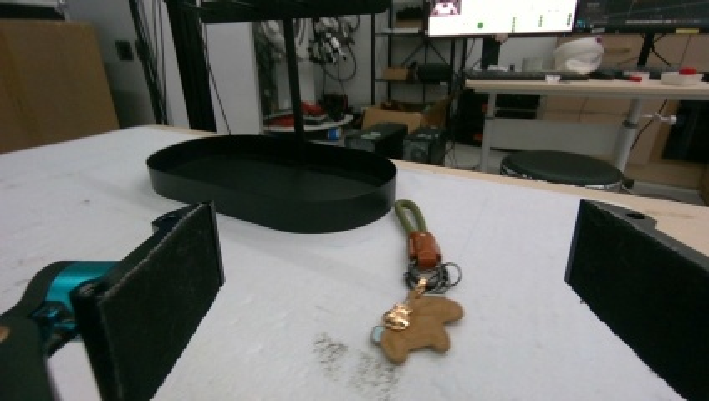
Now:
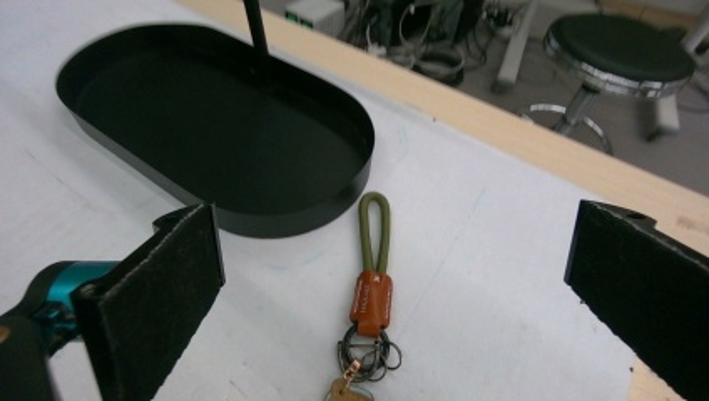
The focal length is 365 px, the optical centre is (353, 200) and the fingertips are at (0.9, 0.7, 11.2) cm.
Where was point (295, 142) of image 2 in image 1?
[331, 188]
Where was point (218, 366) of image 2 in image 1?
[304, 299]
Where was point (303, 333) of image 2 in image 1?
[371, 276]
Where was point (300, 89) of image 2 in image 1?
[328, 164]
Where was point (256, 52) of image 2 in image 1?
[294, 141]
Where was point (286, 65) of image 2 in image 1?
[317, 147]
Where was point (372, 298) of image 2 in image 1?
[423, 242]
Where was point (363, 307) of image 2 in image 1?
[418, 247]
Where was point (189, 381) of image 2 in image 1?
[281, 309]
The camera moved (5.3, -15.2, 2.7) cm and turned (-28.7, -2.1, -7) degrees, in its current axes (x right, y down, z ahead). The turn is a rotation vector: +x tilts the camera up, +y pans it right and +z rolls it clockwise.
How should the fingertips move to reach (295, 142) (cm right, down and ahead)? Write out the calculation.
Match in image 1: (331, 188)
Lens distortion: small
Without the rotation = (331, 188) rotated by (28.7, 2.1, 7) degrees = (357, -17)
Parallax in y = -17 - 142 = -159 px
Pixels from centre = -17 - 200 = -217 px
Depth = (focal length * move down - pixels from centre * move ahead) / parallax = (365 * (-15.2) - (-217) * 2.7) / (-159) = (-5548 - (-585.9)) / (-159) = -4962.1 / (-159) = 31.2 cm
Right of the camera = (x - centre x) * depth / focal length = (295 - 353) * 31.2 / 365 = -5.0 cm
Down from the camera = (y - centre y) * depth / focal length = (142 - 200) * 31.2 / 365 = -5.0 cm
Offset = (right, down, depth) - fingertips = (-5.0, -5.0, 31.2) - (0.9, 0.7, 11.2) = (-5.9, -5.7, 20.0) cm
Between the fingers? no
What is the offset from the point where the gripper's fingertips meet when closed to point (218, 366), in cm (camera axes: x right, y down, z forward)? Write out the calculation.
Match in image 1: (304, 299)
Lens distortion: small
Without the rotation = (304, 299) rotated by (28.7, 2.1, 7) degrees = (318, 107)
Parallax in y = 107 - 366 = -259 px
Pixels from centre = 107 - 200 = -93 px
Depth = (focal length * move down - pixels from centre * move ahead) / parallax = (365 * (-15.2) - (-93) * 2.7) / (-259) = (-5548 - (-251.1)) / (-259) = -5296.9 / (-259) = 20.5 cm
Right of the camera: about -7.7 cm
Down from the camera: about 9.5 cm
Offset = (right, down, depth) - fingertips = (-7.7, 9.5, 20.5) - (0.9, 0.7, 11.2) = (-8.6, 8.8, 9.3) cm
Between the fingers? no
